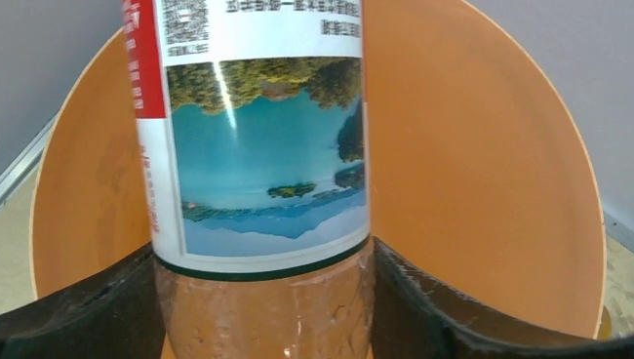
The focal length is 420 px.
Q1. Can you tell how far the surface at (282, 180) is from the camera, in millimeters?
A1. about 95 millimeters

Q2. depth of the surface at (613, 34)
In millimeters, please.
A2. about 307 millimeters

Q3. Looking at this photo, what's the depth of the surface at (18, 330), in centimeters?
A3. about 6.5 centimeters

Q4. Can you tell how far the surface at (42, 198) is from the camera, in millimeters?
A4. about 150 millimeters

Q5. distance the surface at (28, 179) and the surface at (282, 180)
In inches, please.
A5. about 14.9 inches

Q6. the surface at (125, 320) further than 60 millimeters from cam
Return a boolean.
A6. true

